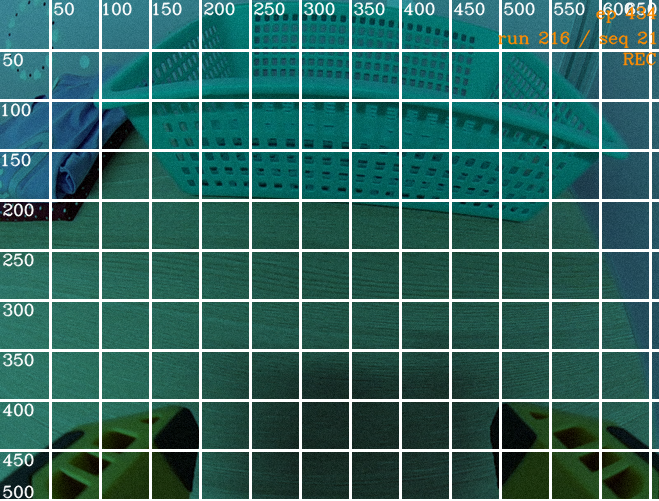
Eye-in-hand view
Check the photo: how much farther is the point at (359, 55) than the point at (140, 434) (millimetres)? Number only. 261
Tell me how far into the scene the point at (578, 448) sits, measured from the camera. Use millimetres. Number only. 55
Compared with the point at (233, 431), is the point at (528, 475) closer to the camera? yes
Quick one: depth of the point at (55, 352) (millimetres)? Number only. 153
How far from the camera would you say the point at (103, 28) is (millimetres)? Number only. 295
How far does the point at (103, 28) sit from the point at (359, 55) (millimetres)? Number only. 363
